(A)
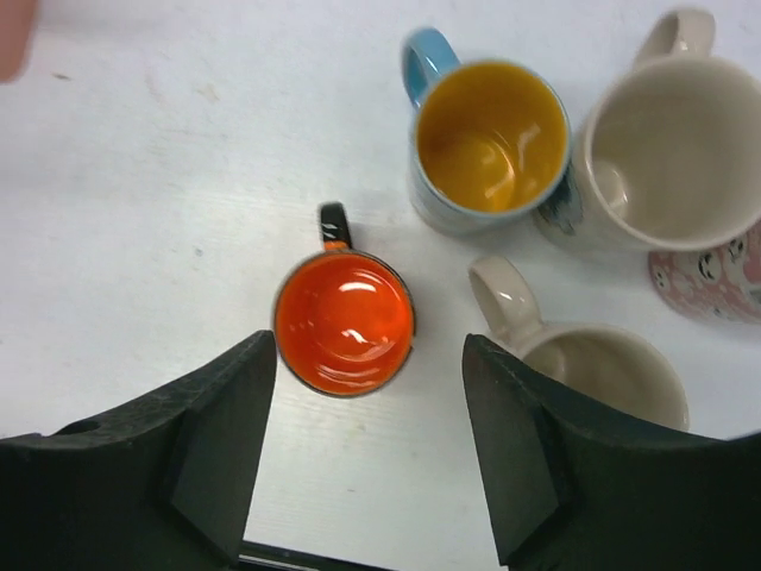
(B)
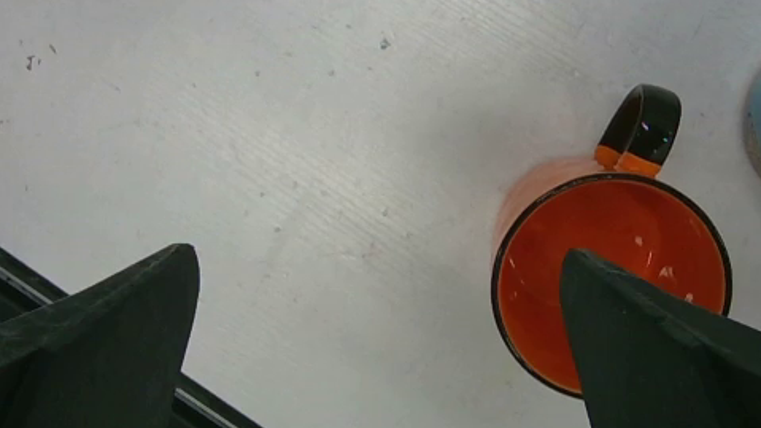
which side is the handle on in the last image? right
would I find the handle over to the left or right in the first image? right
